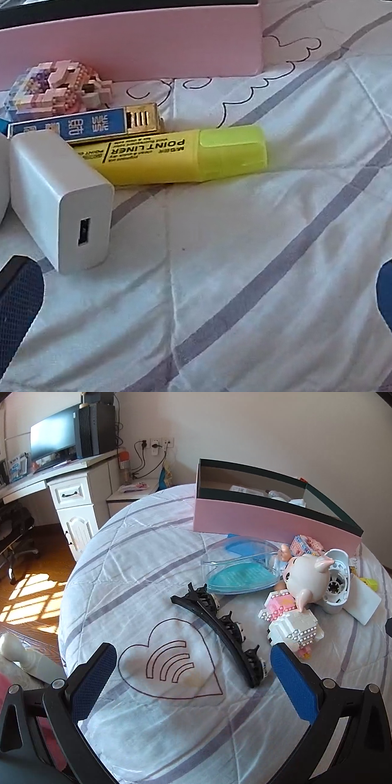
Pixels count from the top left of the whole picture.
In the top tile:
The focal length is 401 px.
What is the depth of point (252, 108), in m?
0.211
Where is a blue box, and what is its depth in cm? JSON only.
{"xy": [85, 125], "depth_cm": 18.9}
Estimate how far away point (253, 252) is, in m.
0.146
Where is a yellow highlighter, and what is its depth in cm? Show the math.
Location: (175, 154)
Opposite edges: (169, 132), (174, 183)
Size in pixels = sqrt((174 - 169)**2 + (183 - 132)**2) = 51 px
Real size ~ 2.4 cm
Distance = focal length * real size / size in pixels = 401 * 2.4 / 51 = 18.9 cm
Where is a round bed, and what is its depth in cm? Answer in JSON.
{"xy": [280, 287], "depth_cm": 13.4}
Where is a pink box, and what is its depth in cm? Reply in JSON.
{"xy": [98, 34], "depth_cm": 22.5}
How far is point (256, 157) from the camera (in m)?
0.170
